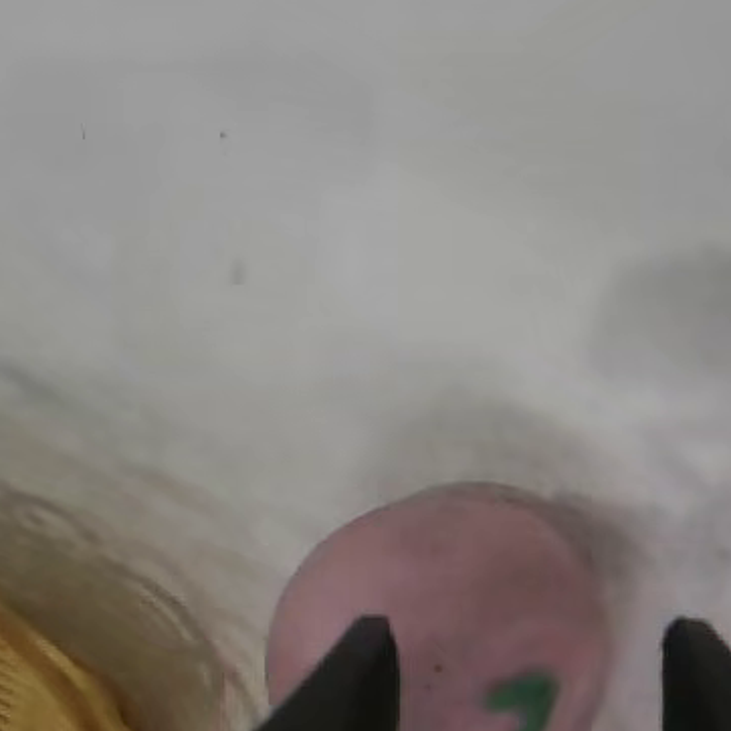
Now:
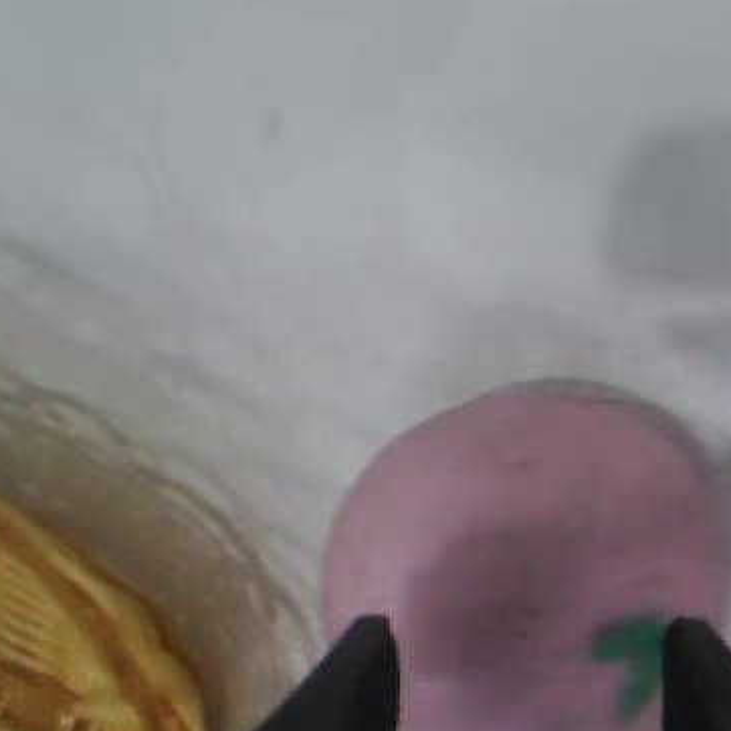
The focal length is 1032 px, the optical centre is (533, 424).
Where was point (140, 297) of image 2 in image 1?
[115, 415]
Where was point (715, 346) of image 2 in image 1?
[599, 454]
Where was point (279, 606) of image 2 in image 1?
[227, 684]
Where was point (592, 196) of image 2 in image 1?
[499, 333]
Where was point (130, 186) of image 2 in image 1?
[111, 321]
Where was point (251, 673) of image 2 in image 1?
out of view
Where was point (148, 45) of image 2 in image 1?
[133, 206]
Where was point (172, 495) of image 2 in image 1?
[136, 587]
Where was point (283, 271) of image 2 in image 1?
[241, 392]
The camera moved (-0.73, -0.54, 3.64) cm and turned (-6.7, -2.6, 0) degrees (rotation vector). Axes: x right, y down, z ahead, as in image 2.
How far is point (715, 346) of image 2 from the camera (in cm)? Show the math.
In image 1: (599, 454)
Lens distortion: small
Corrected for the turn = (599, 454) rotated by (6.7, 2.6, 0) degrees = (647, 333)
Shift in x = 647 - 715 = -68 px
Pixels from centre = 647 - 533 = 114 px
Depth = (focal length × move right - pixels from centre × move ahead) / shift = (1032 × (-0.73) - 114 × 3.64) / (-68) = (-753.36 - 414.96) / (-68) = -1168.32 / (-68) = 17.2 cm
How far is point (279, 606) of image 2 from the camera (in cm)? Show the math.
In image 1: (227, 684)
Lens distortion: small
Corrected for the turn = (227, 684) rotated by (6.7, 2.6, 0) degrees = (283, 556)
Shift in y = 556 - 606 = -50 px
Pixels from centre = 556 - 424 = 132 px
Depth = (focal length × move down - pixels from centre × move ahead) / shift = (1032 × (-0.54) - 132 × 3.64) / (-50) = (-557.28 - 480.48) / (-50) = -1037.76 / (-50) = 20.8 cm
